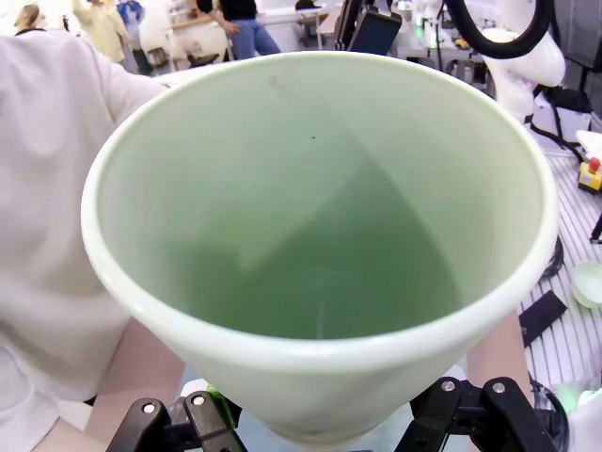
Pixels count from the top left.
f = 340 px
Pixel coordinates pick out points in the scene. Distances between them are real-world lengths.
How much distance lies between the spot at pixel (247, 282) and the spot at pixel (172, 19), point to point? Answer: 215 in
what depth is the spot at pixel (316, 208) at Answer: 5 in
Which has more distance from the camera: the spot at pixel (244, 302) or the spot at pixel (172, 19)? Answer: The spot at pixel (172, 19)
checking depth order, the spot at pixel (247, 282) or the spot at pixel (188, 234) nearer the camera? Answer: The spot at pixel (188, 234)
